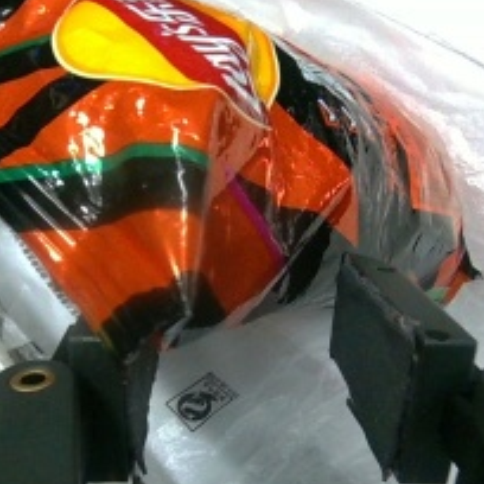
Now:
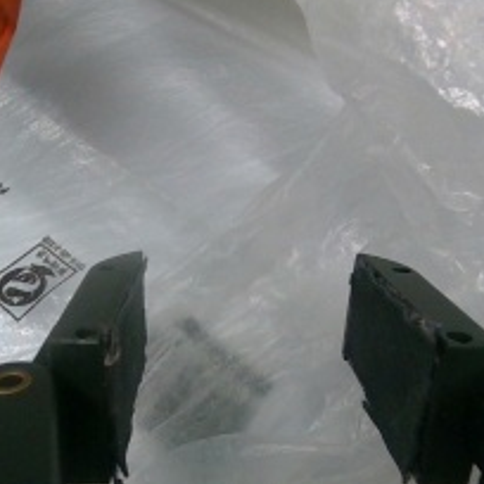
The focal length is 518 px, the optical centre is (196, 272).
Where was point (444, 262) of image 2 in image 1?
out of view
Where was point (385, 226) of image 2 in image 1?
hidden
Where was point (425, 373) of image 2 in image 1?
on the gripper
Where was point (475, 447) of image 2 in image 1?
on the gripper
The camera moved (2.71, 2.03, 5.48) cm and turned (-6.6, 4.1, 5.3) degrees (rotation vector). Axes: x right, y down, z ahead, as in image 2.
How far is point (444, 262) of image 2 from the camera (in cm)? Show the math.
In image 1: out of view, so can't triangulate
Depth by eye ≈ 15.3 cm
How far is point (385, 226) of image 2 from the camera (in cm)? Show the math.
In image 1: hidden, so can't triangulate
Depth by eye ≈ 16.0 cm
